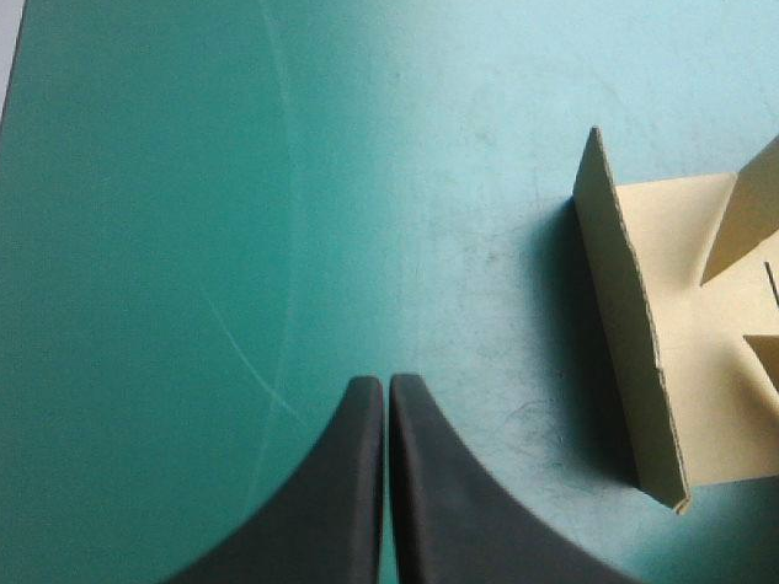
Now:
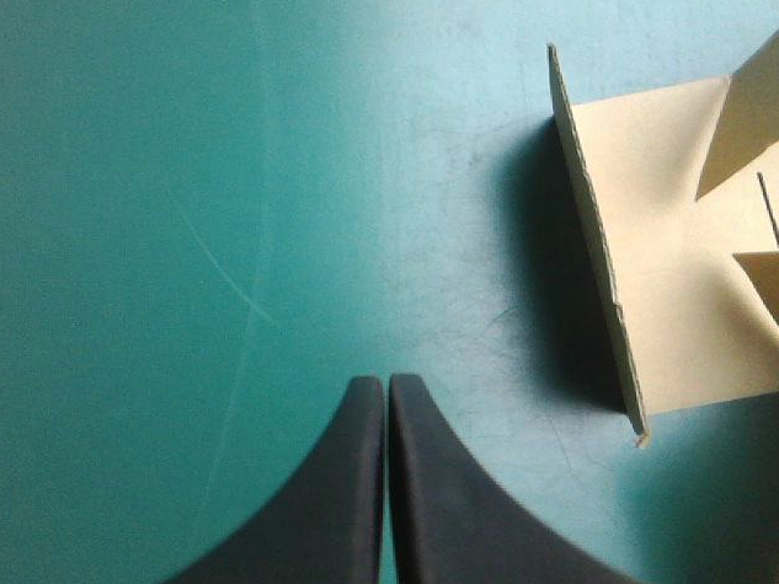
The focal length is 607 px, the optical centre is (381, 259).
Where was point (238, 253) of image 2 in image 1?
[262, 344]
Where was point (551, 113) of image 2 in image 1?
[564, 216]
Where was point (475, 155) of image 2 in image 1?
[491, 254]
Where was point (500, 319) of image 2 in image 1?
[517, 414]
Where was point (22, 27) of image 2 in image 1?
[77, 133]
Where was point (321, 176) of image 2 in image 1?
[345, 271]
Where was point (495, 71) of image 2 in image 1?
[509, 177]
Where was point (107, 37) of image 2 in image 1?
[153, 143]
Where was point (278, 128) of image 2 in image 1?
[306, 226]
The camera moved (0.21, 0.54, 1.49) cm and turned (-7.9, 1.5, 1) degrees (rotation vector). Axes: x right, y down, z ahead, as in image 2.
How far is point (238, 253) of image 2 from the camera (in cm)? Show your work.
In image 1: (262, 344)
Lens distortion: small
Corrected for the turn = (262, 344) rotated by (7.9, -1.5, -1) degrees = (247, 262)
Shift in x = 247 - 238 = 9 px, too small to triangulate
Depth: about 34.1 cm
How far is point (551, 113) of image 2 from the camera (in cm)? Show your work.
In image 1: (564, 216)
Lens distortion: small
Corrected for the turn = (564, 216) rotated by (7.9, -1.5, -1) degrees = (549, 128)
Shift in y = 128 - 113 = 15 px
Pixels from centre = 128 - 259 = -131 px
Depth = (focal length * move down - pixels from centre * move ahead) / shift = (607 * 0.54 - (-131) * 1.49) / 15 = (327.78 - (-195.19)) / 15 = 522.97 / 15 = 34.9 cm
